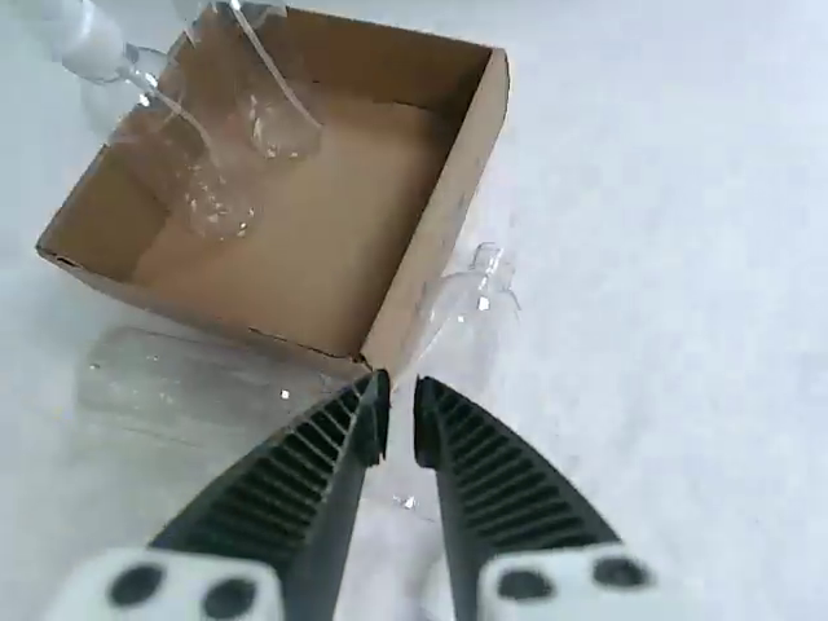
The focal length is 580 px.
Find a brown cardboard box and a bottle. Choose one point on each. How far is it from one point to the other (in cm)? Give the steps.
Brown cardboard box: pixel (324, 283), depth ≈ 27.5 cm
Bottle: pixel (133, 87), depth ≈ 20.7 cm
Offset across the image ≈ 8.6 cm
Depth offset = 27.5 − 20.7 = 6.8 cm
Straight-line distance = √(offset across the image² + depth offset²) = √(8.6² + 6.8²) = 11.0 cm
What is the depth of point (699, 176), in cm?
28.2
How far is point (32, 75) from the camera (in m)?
0.354
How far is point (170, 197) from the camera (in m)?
0.289
